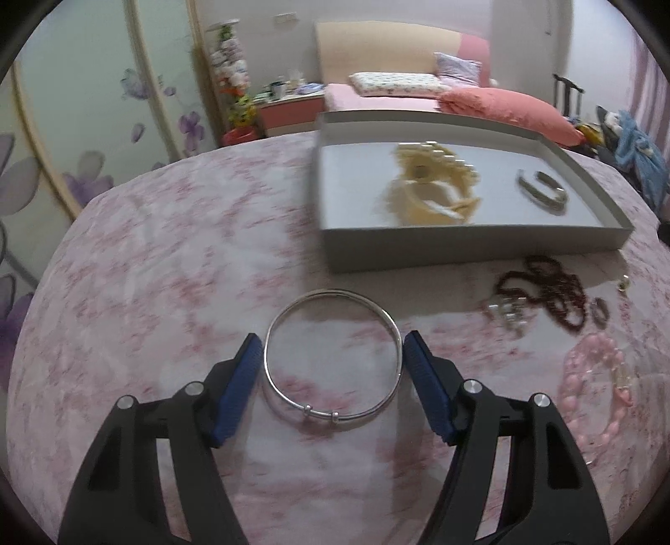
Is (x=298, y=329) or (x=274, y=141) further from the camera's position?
(x=274, y=141)

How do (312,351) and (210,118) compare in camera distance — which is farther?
(210,118)

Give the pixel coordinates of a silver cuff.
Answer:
[542, 191]

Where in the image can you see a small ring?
(601, 310)

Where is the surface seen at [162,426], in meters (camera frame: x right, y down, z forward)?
(-0.052, 0.046, 0.054)

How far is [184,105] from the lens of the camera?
3.806 ft

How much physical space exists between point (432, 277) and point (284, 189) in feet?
0.48

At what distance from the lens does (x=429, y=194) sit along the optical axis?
195 millimetres

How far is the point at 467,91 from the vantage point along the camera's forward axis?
0.91 meters

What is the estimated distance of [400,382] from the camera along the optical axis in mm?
112

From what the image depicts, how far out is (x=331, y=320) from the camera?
136 mm

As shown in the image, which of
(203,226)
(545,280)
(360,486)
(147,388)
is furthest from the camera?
(203,226)

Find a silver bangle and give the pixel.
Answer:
(332,356)

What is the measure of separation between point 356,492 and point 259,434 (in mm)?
52

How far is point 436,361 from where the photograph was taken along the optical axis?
8.7 centimetres

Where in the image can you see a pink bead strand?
(594, 385)

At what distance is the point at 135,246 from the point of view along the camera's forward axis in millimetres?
193

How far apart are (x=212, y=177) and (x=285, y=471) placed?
278mm

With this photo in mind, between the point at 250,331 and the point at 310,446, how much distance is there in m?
0.07

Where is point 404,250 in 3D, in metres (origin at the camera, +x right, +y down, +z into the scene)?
(0.039, -0.013, 0.138)

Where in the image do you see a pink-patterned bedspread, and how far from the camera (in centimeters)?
[146, 273], 16.9 centimeters

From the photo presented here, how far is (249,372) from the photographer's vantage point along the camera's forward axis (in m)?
0.09
